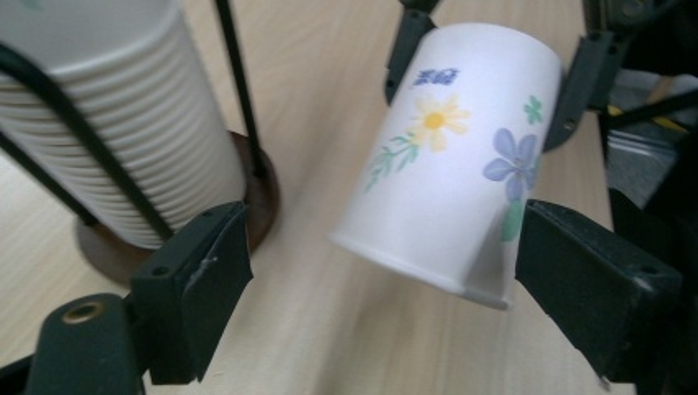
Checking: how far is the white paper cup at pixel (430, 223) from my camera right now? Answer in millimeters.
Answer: 97 millimeters
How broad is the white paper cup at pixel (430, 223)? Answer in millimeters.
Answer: 51 millimeters
